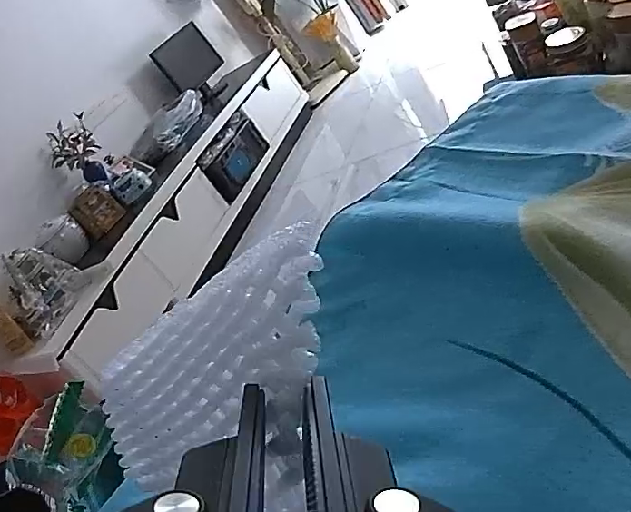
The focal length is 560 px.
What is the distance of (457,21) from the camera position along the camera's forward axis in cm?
298.6

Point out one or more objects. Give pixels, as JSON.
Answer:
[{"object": "white foam net", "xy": [216, 353]}]

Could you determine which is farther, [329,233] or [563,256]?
[329,233]

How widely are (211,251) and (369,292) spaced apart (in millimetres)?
1920

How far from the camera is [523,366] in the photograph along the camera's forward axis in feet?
0.68

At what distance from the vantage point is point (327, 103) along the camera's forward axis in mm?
3076

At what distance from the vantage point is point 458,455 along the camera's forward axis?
0.638ft

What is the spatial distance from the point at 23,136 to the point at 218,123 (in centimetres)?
85.7

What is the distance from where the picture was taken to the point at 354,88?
10.003ft

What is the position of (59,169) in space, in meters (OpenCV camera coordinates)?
(-1.021, -0.354, 2.050)

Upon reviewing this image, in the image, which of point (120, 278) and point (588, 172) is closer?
point (588, 172)

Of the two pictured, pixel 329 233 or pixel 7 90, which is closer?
pixel 329 233

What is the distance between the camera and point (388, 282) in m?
0.29

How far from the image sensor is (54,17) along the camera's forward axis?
2160 mm

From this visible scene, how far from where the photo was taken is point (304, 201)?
230.8cm

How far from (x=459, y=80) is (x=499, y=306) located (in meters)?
2.37

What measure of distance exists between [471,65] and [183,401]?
257.5cm

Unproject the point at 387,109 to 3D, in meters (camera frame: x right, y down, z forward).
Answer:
(0.344, -0.694, 2.569)
